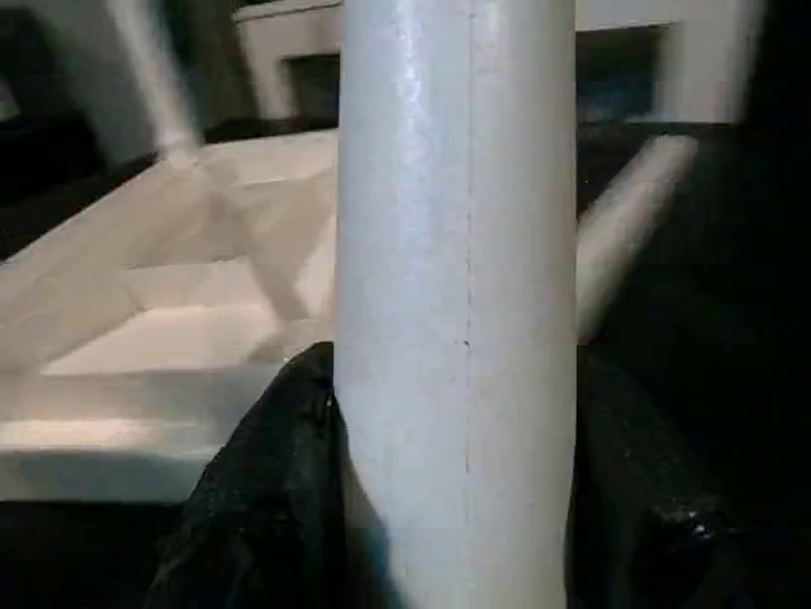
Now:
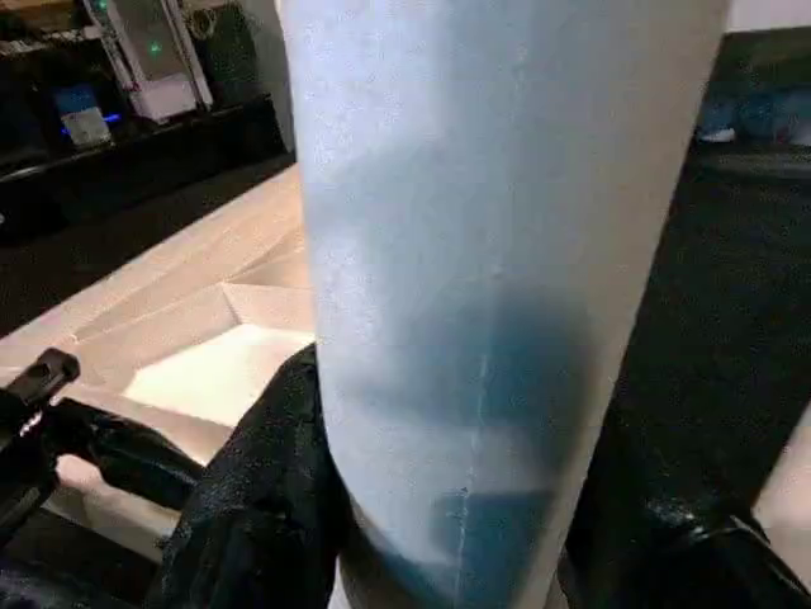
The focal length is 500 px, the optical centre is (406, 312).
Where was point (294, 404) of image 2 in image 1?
on the gripper
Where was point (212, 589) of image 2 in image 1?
on the gripper
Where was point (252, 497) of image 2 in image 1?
on the gripper
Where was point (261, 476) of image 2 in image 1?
on the gripper
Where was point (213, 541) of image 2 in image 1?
on the gripper
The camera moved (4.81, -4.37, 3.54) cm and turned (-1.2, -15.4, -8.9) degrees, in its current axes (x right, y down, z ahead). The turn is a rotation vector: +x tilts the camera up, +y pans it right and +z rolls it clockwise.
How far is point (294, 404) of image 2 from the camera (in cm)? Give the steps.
Same point in image 1: it moves with the camera, so can't triangulate
Depth by eye ≈ 7.9 cm
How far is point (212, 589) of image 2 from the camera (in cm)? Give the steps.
Same point in image 1: it moves with the camera, so can't triangulate
Depth by eye ≈ 5.5 cm
